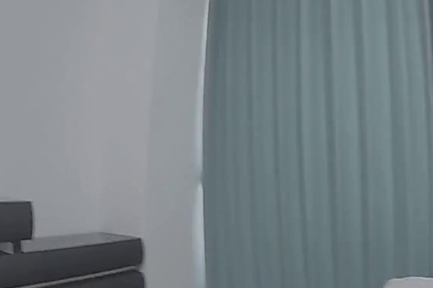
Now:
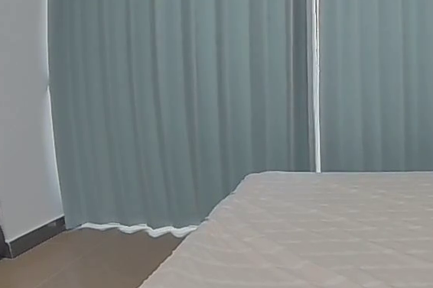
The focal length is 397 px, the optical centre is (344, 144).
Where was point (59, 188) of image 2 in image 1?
[203, 277]
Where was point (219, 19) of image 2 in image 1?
[363, 123]
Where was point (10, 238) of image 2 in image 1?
out of view
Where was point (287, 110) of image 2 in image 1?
[430, 213]
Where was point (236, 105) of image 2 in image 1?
[379, 208]
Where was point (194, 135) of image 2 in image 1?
[337, 235]
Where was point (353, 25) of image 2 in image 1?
out of view
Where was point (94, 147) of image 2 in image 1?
[239, 240]
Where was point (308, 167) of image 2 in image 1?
out of view
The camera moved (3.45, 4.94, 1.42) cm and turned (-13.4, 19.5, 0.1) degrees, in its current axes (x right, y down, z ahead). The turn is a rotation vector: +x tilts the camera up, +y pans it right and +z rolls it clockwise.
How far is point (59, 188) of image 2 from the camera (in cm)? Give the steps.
In image 1: (203, 277)
Lens distortion: too large to triangulate
Depth ≈ 202.5 cm
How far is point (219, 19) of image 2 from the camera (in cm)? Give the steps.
In image 1: (363, 123)
Lens distortion: too large to triangulate
Depth ≈ 194.9 cm
